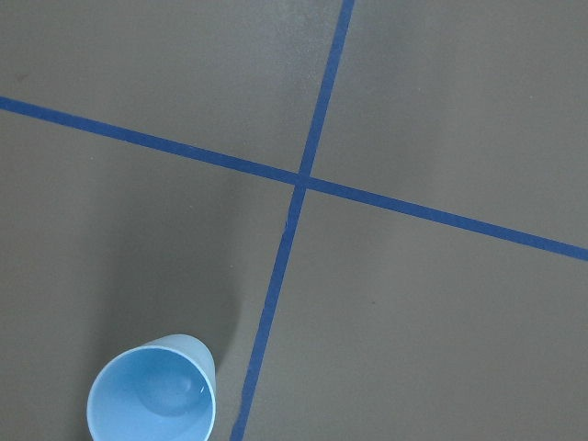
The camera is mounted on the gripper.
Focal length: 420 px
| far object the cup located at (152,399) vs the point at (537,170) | the point at (537,170) |
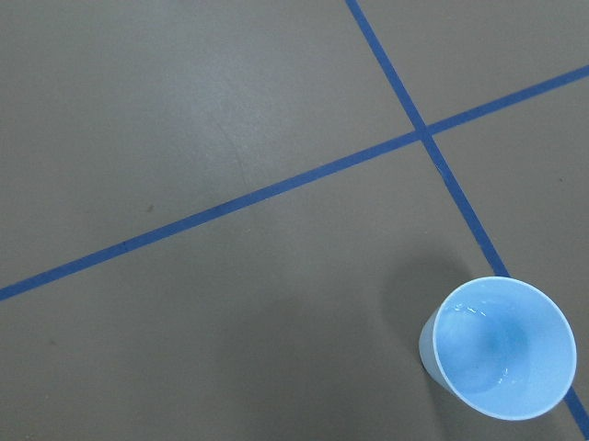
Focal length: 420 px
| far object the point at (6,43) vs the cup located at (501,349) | the point at (6,43) |
